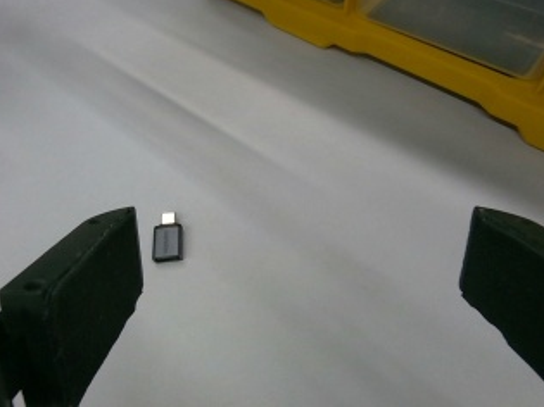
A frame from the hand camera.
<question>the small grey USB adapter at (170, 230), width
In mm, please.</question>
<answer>14 mm.</answer>
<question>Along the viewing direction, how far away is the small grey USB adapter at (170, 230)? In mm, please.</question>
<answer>189 mm.</answer>
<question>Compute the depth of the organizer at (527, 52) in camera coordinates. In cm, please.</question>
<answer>19.2 cm.</answer>
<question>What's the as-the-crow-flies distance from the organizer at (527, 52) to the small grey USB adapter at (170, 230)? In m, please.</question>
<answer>0.205 m.</answer>
